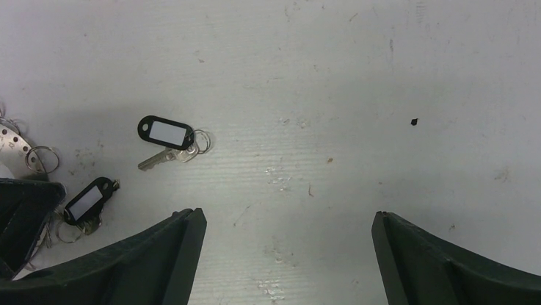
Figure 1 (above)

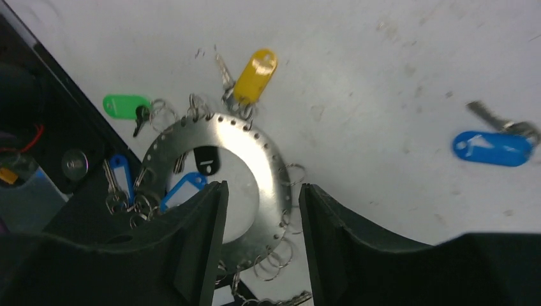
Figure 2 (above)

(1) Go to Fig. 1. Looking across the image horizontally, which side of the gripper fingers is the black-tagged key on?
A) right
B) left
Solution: B
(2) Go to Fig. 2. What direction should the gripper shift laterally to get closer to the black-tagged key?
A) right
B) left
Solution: B
